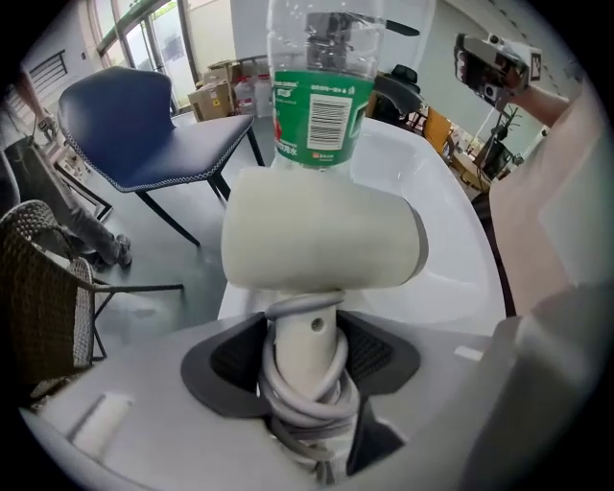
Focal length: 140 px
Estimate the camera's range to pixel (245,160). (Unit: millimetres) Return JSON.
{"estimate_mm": 1264}
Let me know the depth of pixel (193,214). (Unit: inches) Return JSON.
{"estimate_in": 42.6}
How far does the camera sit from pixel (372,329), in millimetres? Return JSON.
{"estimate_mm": 64}
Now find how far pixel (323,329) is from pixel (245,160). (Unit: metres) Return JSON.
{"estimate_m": 1.595}
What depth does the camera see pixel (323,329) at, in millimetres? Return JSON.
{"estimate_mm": 71}
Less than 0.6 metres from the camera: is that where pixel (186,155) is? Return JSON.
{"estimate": true}
